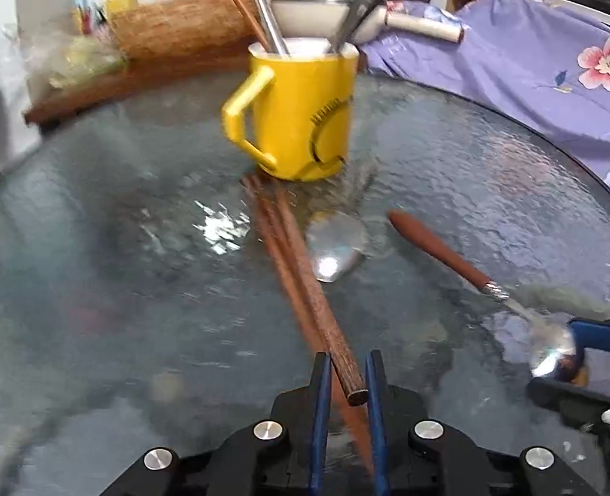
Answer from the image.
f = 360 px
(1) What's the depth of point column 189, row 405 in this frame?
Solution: 154 mm
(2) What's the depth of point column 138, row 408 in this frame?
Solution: 151 mm
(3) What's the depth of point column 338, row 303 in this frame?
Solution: 200 mm
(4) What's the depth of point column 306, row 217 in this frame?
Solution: 259 mm
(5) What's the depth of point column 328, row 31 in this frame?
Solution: 685 mm
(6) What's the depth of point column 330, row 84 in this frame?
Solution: 242 mm
